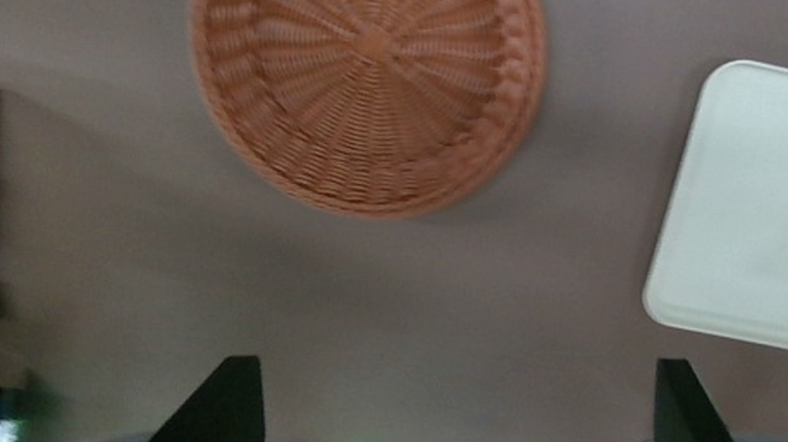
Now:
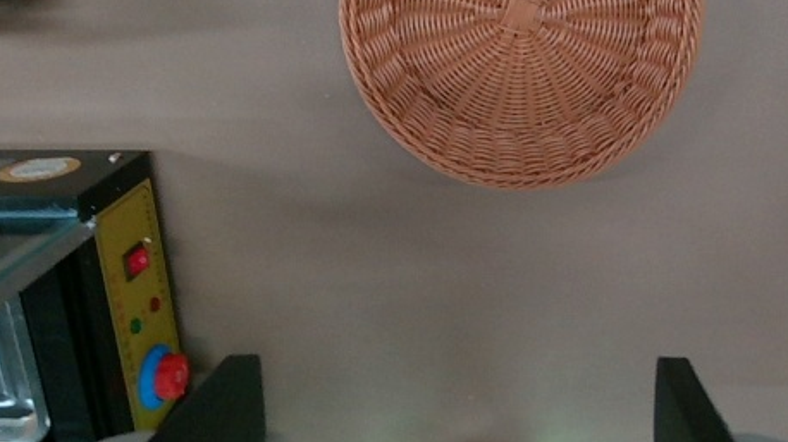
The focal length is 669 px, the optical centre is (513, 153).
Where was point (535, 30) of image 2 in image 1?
[387, 63]
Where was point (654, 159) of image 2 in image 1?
[487, 216]
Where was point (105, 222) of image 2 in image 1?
out of view
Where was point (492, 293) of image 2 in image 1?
[306, 309]
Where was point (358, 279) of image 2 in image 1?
[176, 263]
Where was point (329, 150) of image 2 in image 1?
[172, 130]
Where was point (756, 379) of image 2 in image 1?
out of view
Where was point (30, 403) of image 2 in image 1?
out of view
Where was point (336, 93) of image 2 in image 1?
[189, 77]
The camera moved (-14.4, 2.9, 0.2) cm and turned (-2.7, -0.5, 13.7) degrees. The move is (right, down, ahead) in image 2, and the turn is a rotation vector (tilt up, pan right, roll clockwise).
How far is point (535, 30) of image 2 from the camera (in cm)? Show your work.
Match in image 1: (387, 63)
Lens distortion: small
Corrected for the turn = (387, 63) rotated by (2.7, 0.5, -13.7) degrees = (371, 63)
Disparity in x = 371 − 535 = -164 px
Pixels from centre = 371 − 513 = -142 px
Depth = (focal length × move right − pixels from centre × move ahead) ÷ disparity = (669 × (-14.4) − (-142) × 0.2) ÷ (-164) = (-9633.6 − (-28.4)) ÷ (-164) = -9605.2 ÷ (-164) = 58.6 cm
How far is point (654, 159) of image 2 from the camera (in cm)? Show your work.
Match in image 1: (487, 216)
Lens distortion: small
Corrected for the turn = (487, 216) rotated by (2.7, 0.5, -13.7) degrees = (505, 188)
Disparity in x = 505 − 654 = -149 px
Pixels from centre = 505 − 513 = -8 px
Depth = (focal length × move right − pixels from centre × move ahead) ÷ disparity = (669 × (-14.4) − (-8) × 0.2) ÷ (-149) = (-9633.6 − (-1.6)) ÷ (-149) = -9632 ÷ (-149) = 64.6 cm
